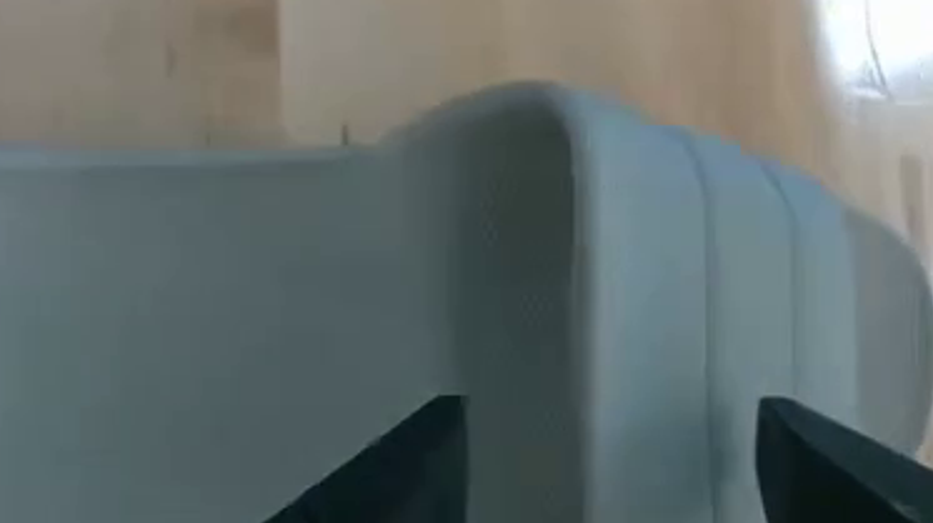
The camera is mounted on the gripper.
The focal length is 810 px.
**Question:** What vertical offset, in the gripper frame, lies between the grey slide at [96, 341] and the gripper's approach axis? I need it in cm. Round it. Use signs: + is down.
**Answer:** -1

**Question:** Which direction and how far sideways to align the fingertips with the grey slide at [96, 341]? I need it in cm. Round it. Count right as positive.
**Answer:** -8

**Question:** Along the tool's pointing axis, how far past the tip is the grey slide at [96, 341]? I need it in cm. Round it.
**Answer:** 1

